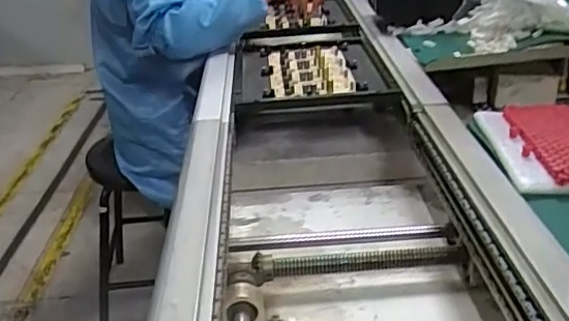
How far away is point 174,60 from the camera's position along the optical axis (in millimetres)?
1050

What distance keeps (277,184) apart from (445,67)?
1.050ft

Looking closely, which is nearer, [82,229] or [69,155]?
[82,229]

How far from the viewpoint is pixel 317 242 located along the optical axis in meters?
0.654

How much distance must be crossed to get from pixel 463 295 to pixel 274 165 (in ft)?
1.247

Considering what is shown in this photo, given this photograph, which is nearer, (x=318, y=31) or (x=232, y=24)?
(x=232, y=24)

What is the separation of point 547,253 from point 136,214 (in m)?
1.267

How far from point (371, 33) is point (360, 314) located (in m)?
0.655

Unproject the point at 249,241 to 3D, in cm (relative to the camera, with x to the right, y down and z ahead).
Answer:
(-3.9, 9.1, 66.6)

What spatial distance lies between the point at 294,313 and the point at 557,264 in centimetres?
25.6

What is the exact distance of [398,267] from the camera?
634 mm

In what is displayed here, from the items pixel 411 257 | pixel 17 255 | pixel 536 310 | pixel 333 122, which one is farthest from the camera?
pixel 17 255

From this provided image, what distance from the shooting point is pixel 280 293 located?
62.9 centimetres

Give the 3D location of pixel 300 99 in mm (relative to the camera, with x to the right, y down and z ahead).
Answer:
(22, -84, 826)

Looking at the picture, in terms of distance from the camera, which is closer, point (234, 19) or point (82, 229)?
point (234, 19)

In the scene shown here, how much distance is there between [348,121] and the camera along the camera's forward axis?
40.93 inches

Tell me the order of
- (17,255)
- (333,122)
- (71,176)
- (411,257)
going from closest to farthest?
(411,257) < (333,122) < (17,255) < (71,176)

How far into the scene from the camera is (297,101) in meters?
0.829

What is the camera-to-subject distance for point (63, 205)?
1915 mm

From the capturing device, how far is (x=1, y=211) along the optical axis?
1.842m

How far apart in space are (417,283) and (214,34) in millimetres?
592

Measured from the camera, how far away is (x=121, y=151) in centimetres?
129.3

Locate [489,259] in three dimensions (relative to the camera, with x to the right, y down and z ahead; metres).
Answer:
(0.181, 0.087, 0.524)
